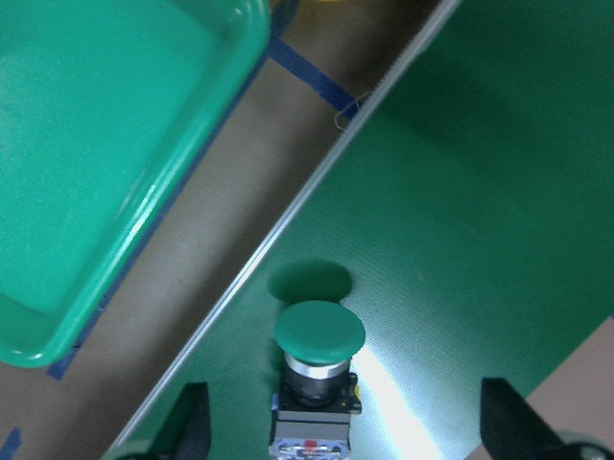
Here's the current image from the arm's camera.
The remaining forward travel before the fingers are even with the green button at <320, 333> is 0.03 m.
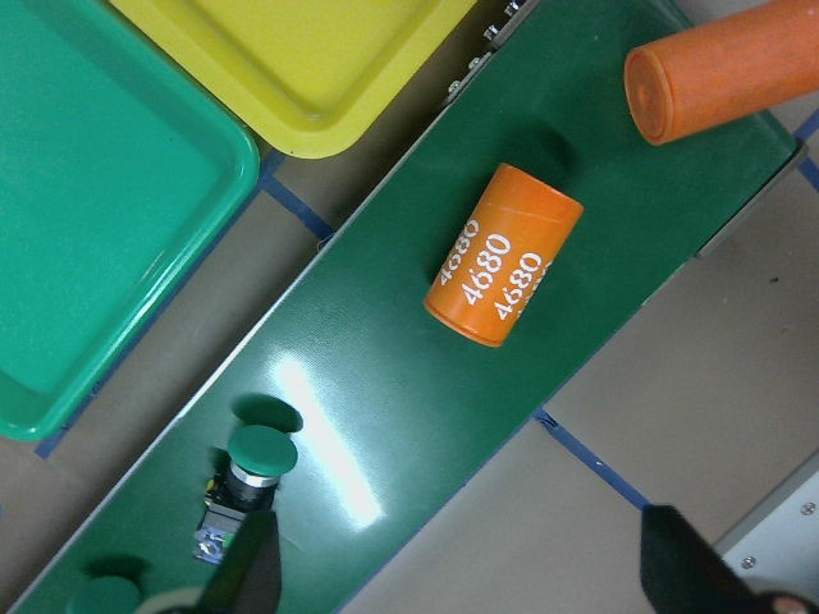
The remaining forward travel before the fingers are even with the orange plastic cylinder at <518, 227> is 0.13 m.
